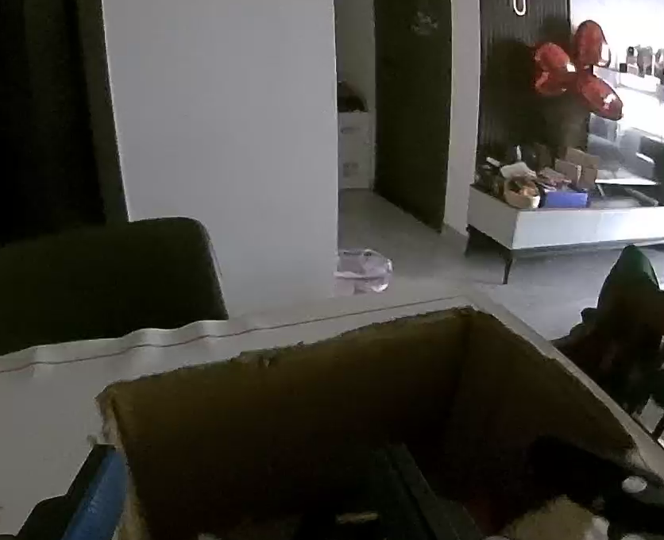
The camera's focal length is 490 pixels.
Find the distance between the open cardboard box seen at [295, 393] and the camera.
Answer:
0.263 m.
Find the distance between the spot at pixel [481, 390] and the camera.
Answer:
0.302 m.
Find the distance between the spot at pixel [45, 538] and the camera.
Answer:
0.068 m.
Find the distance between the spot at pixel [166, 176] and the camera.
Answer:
1.191 m.
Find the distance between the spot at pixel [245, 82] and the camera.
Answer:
1.178 m.
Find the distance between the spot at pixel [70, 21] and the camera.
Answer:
1.019 m.
